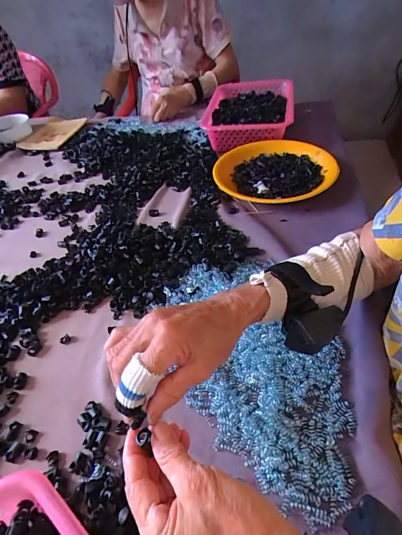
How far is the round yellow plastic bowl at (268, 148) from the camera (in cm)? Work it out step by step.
Opposite edges: (212, 172), (339, 172)
Real size ~ 27.0 cm
Apparent size = 339 - 212 = 127 px
Focal length ~ 310 px
Depth = focal length * real size / apparent size = 310 * 27.0 / 127 = 65.9 cm
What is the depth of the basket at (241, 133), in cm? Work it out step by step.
Opposite edges: (199, 125), (294, 101)
Real size ~ 26.4 cm
Apparent size = sqrt((294 - 199)**2 + (125 - 101)**2) = 98 px
Depth = focal length * real size / apparent size = 310 * 26.4 / 98 = 83.5 cm
